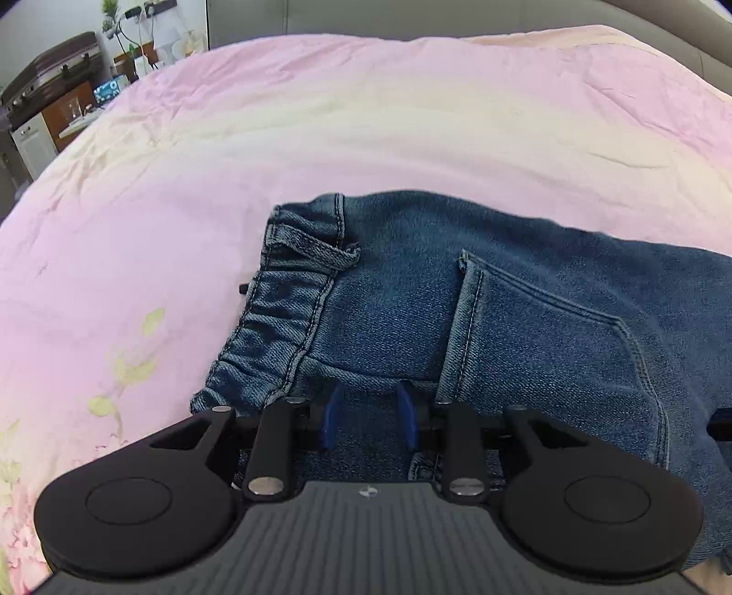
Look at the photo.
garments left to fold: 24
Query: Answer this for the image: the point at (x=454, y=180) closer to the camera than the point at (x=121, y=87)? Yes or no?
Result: Yes
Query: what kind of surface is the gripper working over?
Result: a bed
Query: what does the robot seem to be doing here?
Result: it seems to be handling a denim garment, maybe to fold it or straighten it out.
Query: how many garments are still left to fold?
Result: there are 24 garments left to fold.
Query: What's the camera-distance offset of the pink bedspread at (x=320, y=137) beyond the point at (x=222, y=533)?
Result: 297 mm
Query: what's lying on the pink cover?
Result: a denim garment
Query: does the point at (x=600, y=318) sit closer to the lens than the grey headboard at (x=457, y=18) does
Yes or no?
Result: Yes
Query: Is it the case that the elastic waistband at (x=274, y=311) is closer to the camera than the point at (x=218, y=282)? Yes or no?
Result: Yes
